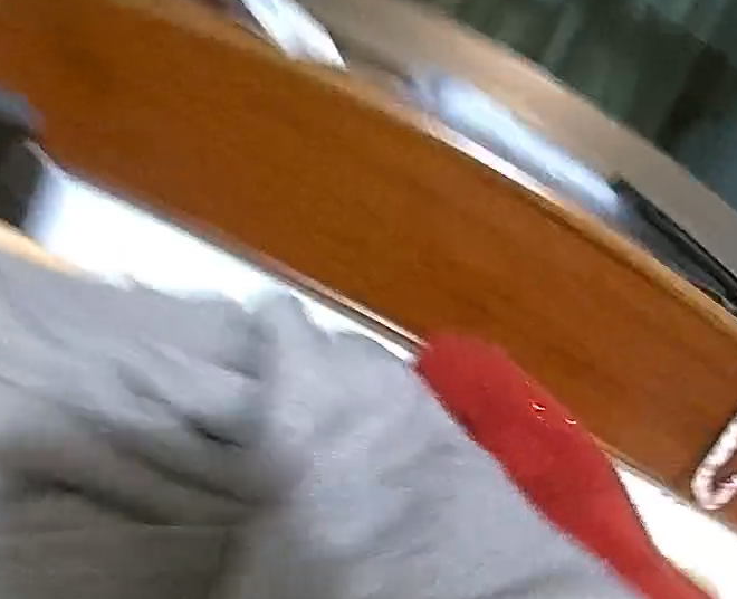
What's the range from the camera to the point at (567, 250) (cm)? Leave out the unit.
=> 36.3
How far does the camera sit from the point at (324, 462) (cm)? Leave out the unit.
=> 18.2
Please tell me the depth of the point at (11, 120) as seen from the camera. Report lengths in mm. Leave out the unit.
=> 347
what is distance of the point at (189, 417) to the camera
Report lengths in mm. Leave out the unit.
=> 206
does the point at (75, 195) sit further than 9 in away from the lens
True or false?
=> true
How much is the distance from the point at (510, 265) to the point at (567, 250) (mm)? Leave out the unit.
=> 32
